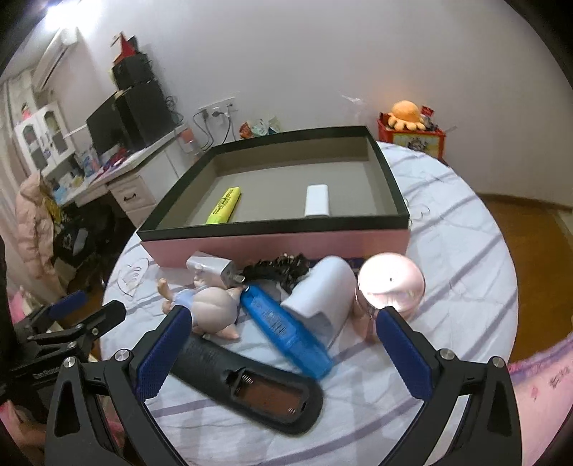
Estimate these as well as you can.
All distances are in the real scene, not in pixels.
Q: Point (282, 362) from point (431, 338), distance?
A: roughly 11.5 centimetres
Q: how much farther is point (168, 220) compared to point (282, 362)
A: roughly 12.6 centimetres
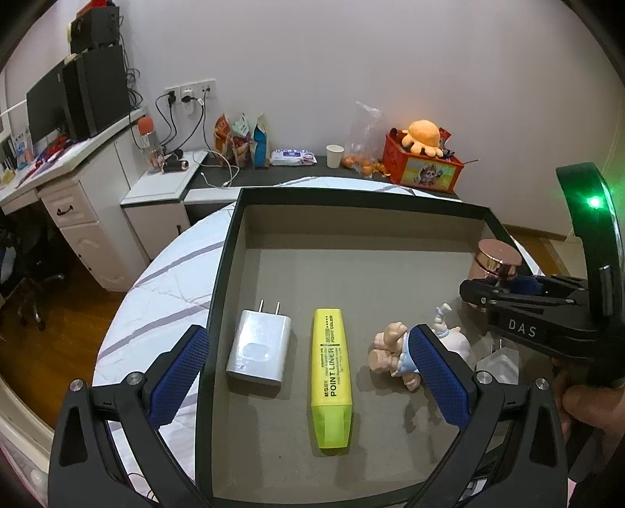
Q: Point (211, 71) from point (280, 329), distance?
A: roughly 108.0 centimetres
Q: how much farther is point (261, 136) compared to point (413, 340)
A: roughly 75.0 centimetres
